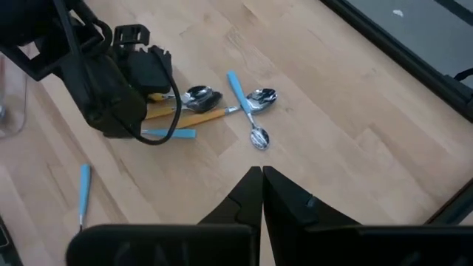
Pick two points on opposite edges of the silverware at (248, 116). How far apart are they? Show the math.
Physical size ≈ 15.6 cm
Edge pixels: (227, 73), (265, 149)
Size in the image = sqrt((265 - 227)^2 + (149 - 73)^2) = 85 px
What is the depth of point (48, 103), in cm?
47.9
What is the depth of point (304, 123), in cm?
41.0
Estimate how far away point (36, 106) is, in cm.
47.9
